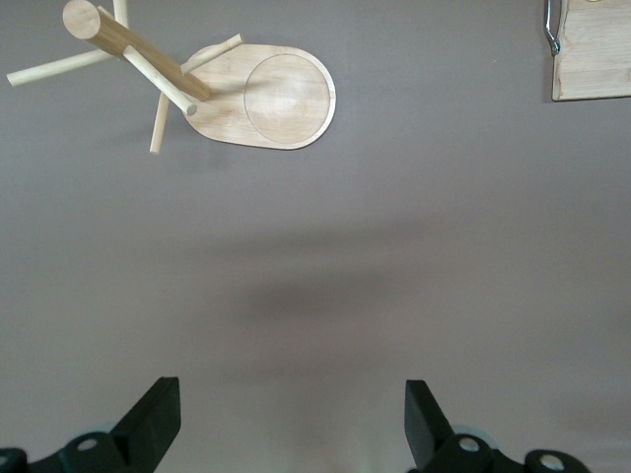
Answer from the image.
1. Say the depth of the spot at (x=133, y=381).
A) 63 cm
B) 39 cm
A) 63 cm
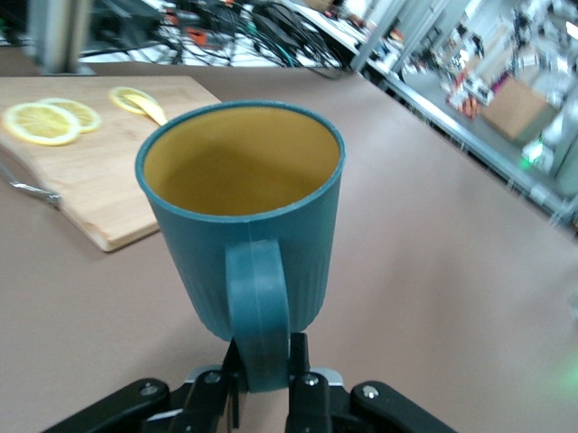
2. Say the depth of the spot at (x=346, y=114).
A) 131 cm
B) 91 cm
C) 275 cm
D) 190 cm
B) 91 cm
